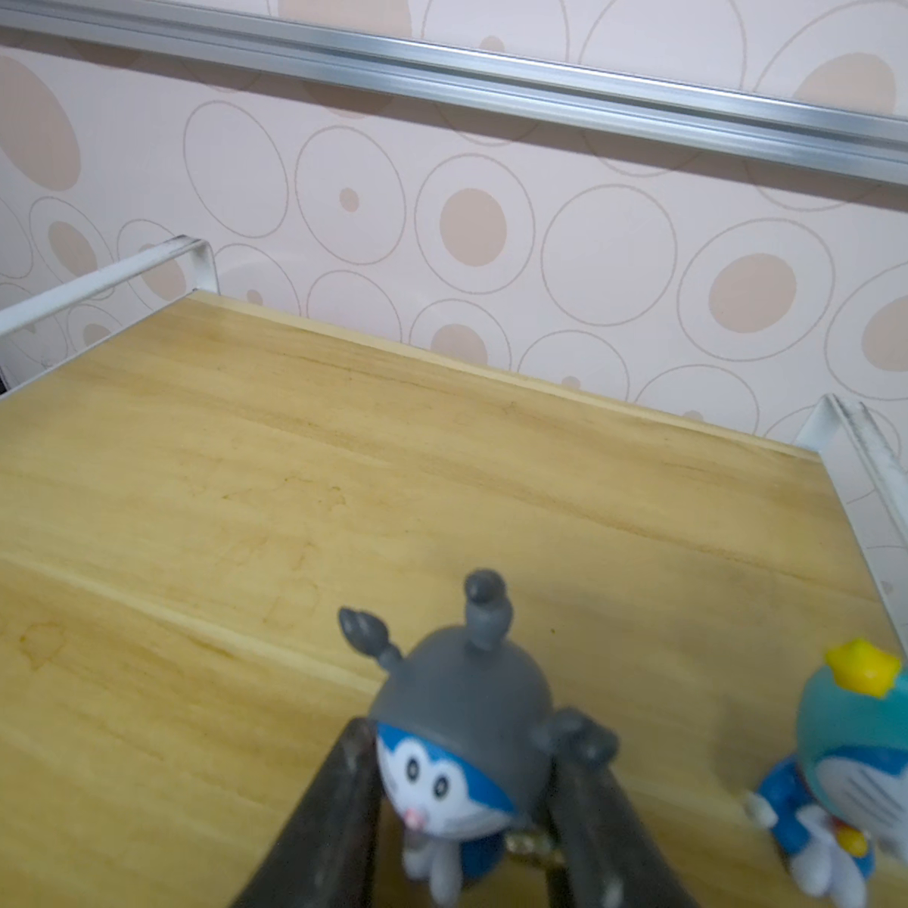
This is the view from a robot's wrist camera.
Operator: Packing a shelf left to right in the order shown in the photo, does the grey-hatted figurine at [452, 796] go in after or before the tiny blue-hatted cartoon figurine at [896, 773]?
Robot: Before
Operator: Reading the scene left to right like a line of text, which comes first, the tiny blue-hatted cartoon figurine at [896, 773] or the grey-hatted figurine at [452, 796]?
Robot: The grey-hatted figurine
